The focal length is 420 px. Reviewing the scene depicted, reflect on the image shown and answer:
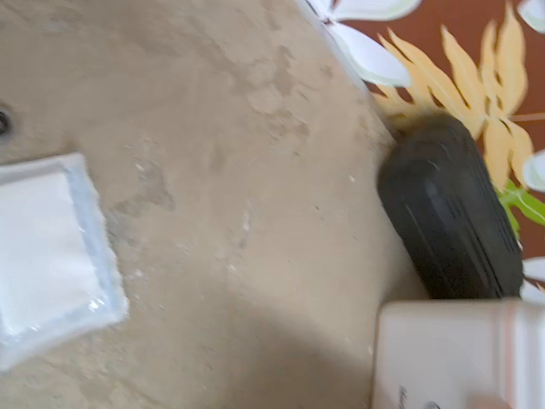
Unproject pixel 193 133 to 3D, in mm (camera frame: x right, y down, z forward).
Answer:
(-61, -51, 319)

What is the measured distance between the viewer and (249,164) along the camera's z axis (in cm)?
35.3

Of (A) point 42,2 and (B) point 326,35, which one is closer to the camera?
(A) point 42,2

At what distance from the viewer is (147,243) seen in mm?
283

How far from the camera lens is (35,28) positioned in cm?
25.2

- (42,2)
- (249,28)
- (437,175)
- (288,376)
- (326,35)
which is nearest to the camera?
(42,2)

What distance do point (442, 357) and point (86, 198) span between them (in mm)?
318

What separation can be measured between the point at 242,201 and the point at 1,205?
0.17 metres

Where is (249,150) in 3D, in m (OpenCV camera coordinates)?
(-0.020, -0.042, 0.355)

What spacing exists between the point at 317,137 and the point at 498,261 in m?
0.27

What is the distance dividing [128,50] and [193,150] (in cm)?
7.9

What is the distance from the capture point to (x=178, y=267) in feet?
0.97

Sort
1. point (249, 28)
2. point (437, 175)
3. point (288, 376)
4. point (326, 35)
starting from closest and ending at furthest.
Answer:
point (288, 376), point (249, 28), point (437, 175), point (326, 35)

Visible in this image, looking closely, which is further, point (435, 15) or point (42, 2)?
point (435, 15)

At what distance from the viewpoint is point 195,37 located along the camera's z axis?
334 mm

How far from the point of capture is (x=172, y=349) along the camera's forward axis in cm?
28.3

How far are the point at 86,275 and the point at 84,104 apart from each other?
4.02 inches

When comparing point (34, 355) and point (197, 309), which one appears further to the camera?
point (197, 309)

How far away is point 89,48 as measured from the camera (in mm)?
274

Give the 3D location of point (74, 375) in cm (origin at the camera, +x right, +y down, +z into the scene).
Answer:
(-11.5, 9.3, 24.1)

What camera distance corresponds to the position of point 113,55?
28.4cm

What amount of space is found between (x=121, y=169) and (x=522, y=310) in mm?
327

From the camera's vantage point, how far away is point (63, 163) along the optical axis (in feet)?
0.81
